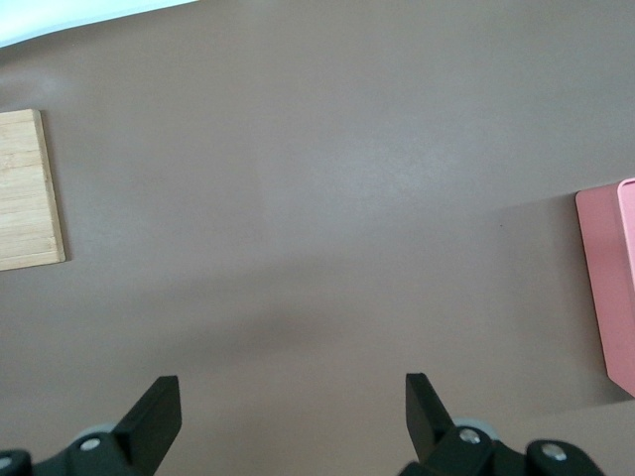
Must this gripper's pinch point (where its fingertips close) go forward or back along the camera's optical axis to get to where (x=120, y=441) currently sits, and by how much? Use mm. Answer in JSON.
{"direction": "back", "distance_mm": 51}

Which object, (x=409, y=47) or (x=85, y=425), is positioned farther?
(x=85, y=425)

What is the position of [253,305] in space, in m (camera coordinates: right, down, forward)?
(-0.104, 0.104, 0.604)

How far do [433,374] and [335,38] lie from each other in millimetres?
539

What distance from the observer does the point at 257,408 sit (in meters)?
0.612

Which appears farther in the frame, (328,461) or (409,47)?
(328,461)

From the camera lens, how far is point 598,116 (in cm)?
57.0

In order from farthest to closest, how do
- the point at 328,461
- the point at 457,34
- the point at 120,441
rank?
the point at 328,461 → the point at 457,34 → the point at 120,441

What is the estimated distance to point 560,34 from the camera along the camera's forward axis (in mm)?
565

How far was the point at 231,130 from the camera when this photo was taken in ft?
1.935

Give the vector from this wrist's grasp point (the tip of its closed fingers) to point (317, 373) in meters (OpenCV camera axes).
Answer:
(0.006, 0.152, 0.442)

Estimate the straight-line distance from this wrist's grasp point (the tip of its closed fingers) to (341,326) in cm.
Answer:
44.6

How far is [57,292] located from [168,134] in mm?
311

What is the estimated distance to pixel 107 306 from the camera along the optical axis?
61.1 cm

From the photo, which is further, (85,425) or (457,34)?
(85,425)

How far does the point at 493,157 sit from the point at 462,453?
22.13 inches

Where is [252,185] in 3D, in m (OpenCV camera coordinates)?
(-0.104, -0.083, 0.593)

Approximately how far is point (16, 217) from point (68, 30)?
11.90 inches

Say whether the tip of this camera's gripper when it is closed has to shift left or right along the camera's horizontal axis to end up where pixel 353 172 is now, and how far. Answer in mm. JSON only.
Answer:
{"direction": "right", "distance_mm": 62}

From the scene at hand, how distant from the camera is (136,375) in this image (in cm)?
61.5

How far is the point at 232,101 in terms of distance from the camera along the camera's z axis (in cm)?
58.7

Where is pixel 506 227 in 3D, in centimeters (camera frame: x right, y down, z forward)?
(28.5, -1.8, 58.4)

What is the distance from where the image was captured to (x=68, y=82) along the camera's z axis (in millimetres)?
594

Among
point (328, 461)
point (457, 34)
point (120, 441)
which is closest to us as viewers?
point (120, 441)

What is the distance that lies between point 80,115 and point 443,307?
64.0 centimetres

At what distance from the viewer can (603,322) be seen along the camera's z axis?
1.868ft

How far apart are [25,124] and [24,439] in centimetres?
50.8
